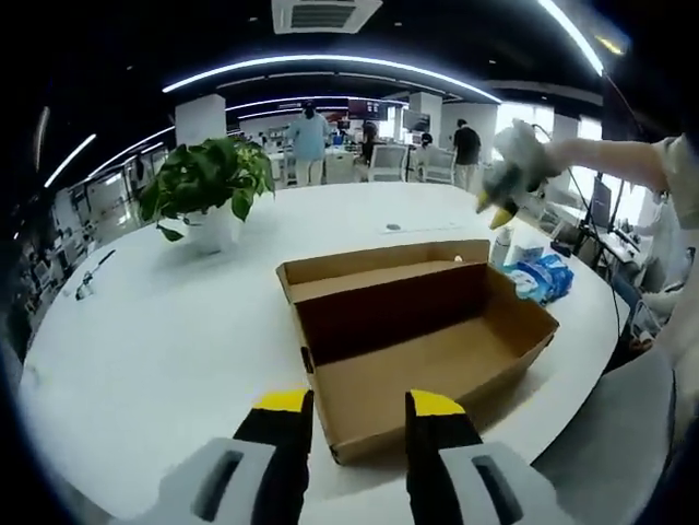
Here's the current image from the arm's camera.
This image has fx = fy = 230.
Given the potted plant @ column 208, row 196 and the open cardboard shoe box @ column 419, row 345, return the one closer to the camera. The open cardboard shoe box
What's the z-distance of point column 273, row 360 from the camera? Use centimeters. 27.7 centimeters
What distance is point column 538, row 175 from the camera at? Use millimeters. 257 millimeters
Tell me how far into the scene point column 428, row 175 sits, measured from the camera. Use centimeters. 290.1 centimeters
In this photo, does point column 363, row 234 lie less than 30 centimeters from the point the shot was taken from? No
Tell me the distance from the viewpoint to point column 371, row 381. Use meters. 0.257 meters
